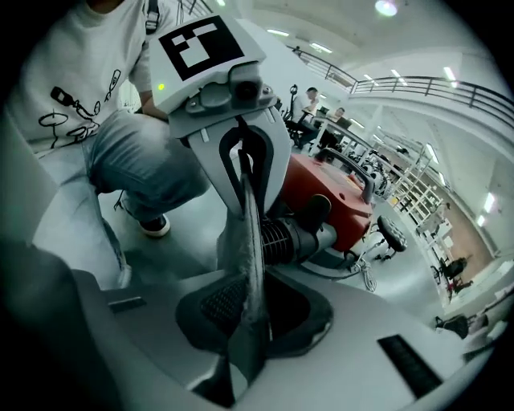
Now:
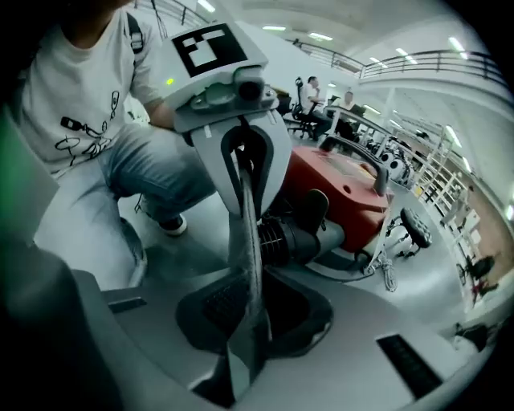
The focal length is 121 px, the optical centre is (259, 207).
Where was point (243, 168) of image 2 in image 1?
moved
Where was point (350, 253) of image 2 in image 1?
[340, 252]
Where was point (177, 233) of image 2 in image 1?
[159, 235]
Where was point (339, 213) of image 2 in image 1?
[333, 216]
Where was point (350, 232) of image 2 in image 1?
[341, 234]
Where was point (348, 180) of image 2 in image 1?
[341, 188]
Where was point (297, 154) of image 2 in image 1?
[297, 160]
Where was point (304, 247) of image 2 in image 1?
[306, 246]
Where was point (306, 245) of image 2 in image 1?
[307, 244]
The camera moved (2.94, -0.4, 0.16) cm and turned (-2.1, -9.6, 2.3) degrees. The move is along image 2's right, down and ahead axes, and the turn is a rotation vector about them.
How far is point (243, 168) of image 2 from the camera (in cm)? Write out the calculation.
In image 1: it moved, so can't triangulate
Depth by eye: about 13.0 cm
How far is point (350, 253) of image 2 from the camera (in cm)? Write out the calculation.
In image 1: (340, 252)
Lens distortion: too large to triangulate
Depth by eye: about 14.3 cm
